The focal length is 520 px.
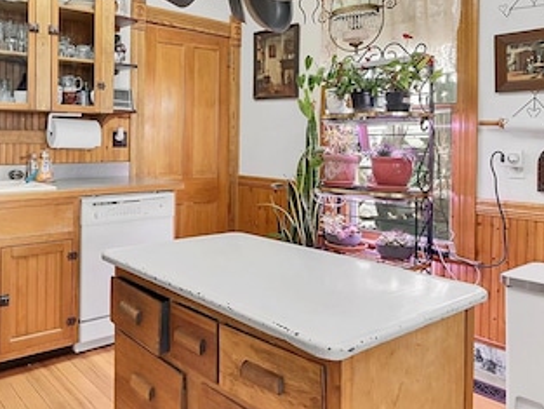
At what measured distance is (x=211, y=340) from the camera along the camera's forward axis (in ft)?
4.68

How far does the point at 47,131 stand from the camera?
306 centimetres

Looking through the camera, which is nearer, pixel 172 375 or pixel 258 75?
pixel 172 375

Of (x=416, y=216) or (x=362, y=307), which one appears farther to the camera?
(x=416, y=216)

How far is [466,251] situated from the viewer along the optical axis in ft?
10.4

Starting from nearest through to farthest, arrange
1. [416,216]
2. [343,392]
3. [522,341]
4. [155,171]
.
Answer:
[343,392] < [522,341] < [416,216] < [155,171]

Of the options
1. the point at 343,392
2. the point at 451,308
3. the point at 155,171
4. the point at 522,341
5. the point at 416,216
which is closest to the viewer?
the point at 343,392

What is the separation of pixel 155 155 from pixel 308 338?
296cm

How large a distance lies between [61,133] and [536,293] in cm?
254

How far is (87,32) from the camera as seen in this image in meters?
3.00

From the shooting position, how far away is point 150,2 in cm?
361

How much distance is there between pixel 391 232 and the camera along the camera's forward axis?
3260mm

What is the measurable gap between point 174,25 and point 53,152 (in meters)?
1.39

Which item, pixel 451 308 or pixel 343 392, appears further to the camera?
pixel 451 308

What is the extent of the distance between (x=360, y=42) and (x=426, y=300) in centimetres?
198

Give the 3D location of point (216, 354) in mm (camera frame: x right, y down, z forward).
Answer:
(-158, 388, 1422)

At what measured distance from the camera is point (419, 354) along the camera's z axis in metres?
1.42

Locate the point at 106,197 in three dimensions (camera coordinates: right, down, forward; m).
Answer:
(-0.96, -0.04, 2.89)

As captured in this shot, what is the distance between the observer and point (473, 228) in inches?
124

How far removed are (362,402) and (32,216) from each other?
2.00m

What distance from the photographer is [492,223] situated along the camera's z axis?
309 centimetres

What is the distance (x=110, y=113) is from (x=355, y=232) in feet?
5.61

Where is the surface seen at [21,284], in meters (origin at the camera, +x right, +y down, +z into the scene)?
(-1.32, 0.43, 2.60)
